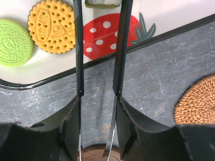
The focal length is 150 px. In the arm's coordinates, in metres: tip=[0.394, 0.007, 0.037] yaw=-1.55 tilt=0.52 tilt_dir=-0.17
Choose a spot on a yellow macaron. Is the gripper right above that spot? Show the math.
Yellow macaron: pixel (52, 26)
Where the gripper would land: (96, 86)
Error right in the image ≈ -0.042 m
Error up in the image ≈ 0.068 m
Image right, in the arm's axes = (cos(yaw), sin(yaw)) = (cos(-1.55), sin(-1.55)) = (0.021, -1.000)
Image up, in the arm's axes = (-sin(yaw), cos(yaw)) = (1.000, 0.021)
Move = error right × image right + error up × image up = -0.042 × (0.021, -1.000) + 0.068 × (1.000, 0.021) = (0.067, 0.043) m
Target = tip + move = (0.394, 0.007) + (0.067, 0.043) = (0.461, 0.050) m
Distance to move = √(0.067² + 0.043²) = 0.080 m
Lined up (within 0.02 m)? 0.080 ≥ 0.02, so no
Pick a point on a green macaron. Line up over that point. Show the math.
Green macaron: pixel (7, 42)
Where the gripper would land: (96, 86)
Error right in the image ≈ -0.084 m
Error up in the image ≈ 0.056 m
Image right, in the arm's axes = (cos(yaw), sin(yaw)) = (cos(-1.55), sin(-1.55)) = (0.021, -1.000)
Image up, in the arm's axes = (-sin(yaw), cos(yaw)) = (1.000, 0.021)
Move = error right × image right + error up × image up = -0.084 × (0.021, -1.000) + 0.056 × (1.000, 0.021) = (0.054, 0.085) m
Target = tip + move = (0.394, 0.007) + (0.054, 0.085) = (0.448, 0.092) m
Distance to move = √(0.054² + 0.085²) = 0.101 m
Lined up to begin with (within 0.02 m)? 0.101 ≥ 0.02, so no
